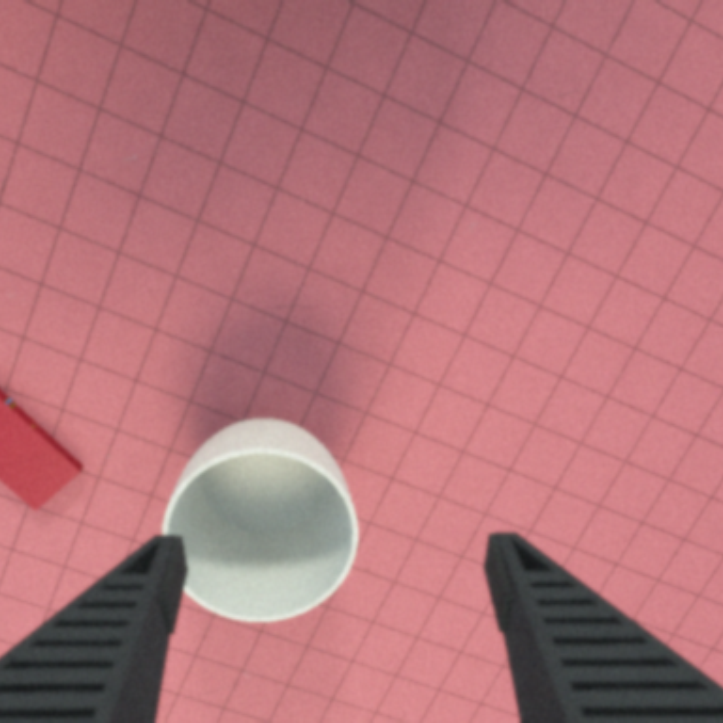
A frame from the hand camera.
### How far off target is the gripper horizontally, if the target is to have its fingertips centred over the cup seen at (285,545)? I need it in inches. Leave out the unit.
1.0

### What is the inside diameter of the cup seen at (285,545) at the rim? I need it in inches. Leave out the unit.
1.9

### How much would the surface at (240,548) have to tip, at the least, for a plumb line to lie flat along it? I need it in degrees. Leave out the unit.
16

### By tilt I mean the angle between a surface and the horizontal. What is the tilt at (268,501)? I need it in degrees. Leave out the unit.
0

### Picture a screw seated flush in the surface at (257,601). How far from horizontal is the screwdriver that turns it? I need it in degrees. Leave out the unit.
1

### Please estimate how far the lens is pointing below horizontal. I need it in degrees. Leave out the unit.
72

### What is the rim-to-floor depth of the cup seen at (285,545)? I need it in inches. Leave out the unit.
1.4

